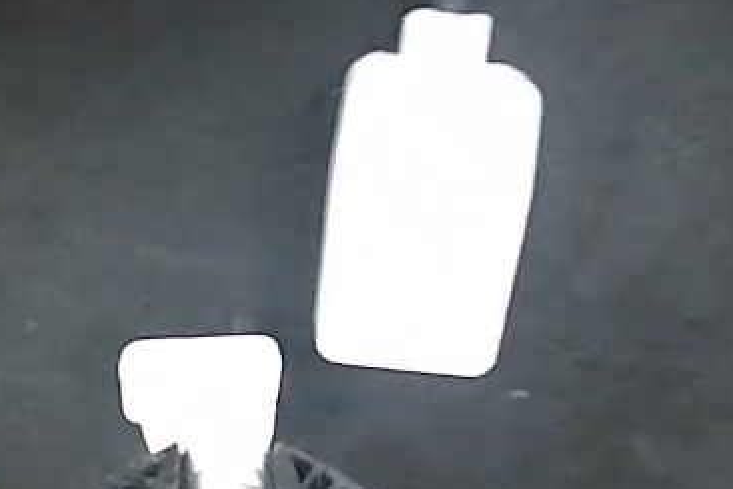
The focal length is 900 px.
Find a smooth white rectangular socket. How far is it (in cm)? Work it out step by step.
Pixel: (428, 222)
Endpoints: (406, 369), (454, 15)
Span in pixels = sqrt((454 - 406)**2 + (369 - 15)**2) = 357 px
Physical span ~ 5.6 cm
Distance = focal length * physical span / span in pixels = 900 * 5.6 / 357 = 14.1 cm
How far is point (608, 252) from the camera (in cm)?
16.2
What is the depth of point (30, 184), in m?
0.158
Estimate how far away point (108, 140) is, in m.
0.154
